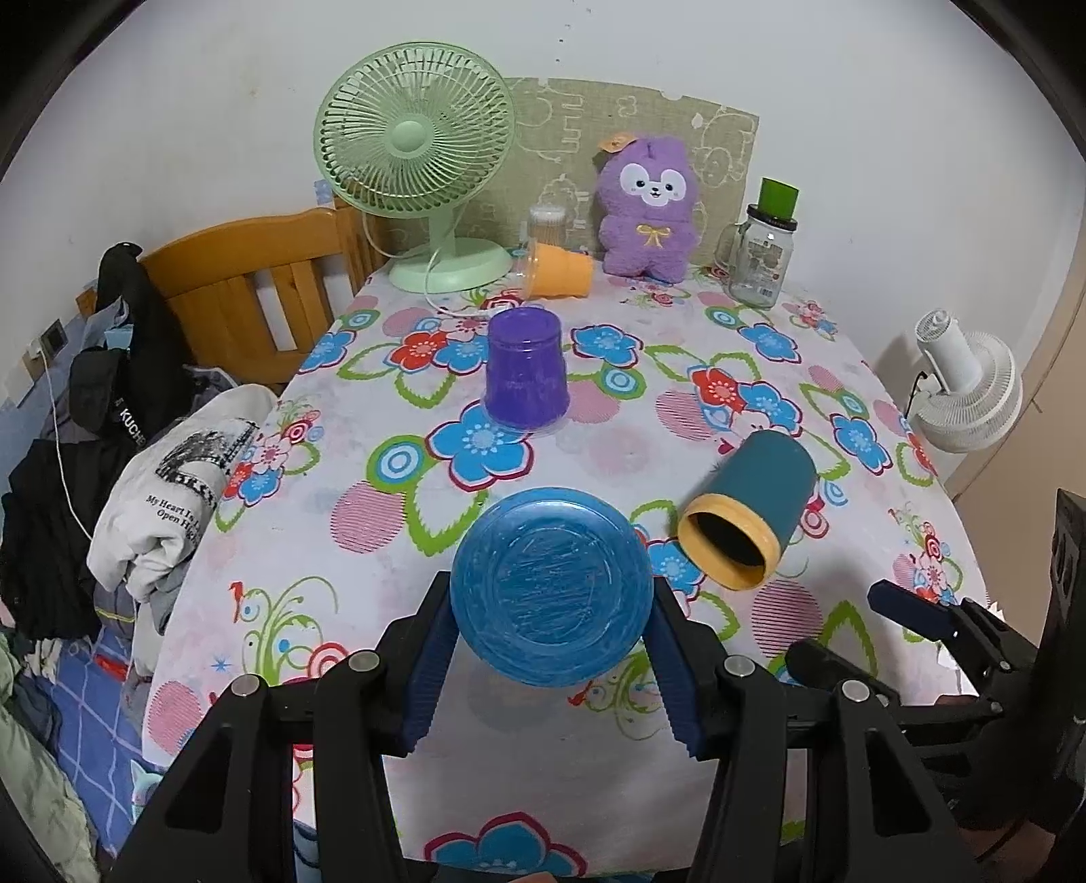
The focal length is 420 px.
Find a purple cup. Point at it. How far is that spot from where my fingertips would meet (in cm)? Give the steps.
Where the fingertips would meet: at (545, 581), depth ≈ 13.1 cm
Purple cup: at (526, 366), depth ≈ 28.5 cm
Forward = object depth - fingertip depth = 28.5 - 13.1 = 15.4 cm
Right of the fingertips ≈ -1.4 cm
Down from the fingertips ≈ -10.9 cm
Total distance = sqrt(forward^2 + right^2 + down^2) = sqrt(15.4^2 + (-1.4)^2 + (-10.9)^2) = 18.9 cm
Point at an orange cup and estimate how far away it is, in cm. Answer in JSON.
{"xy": [556, 271], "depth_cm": 43.7}
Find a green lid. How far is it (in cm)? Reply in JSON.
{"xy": [778, 197], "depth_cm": 38.9}
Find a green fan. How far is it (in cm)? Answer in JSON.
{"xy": [413, 130], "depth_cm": 29.1}
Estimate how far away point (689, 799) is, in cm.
16.1
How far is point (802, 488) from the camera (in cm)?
23.9
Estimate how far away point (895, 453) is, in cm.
33.4
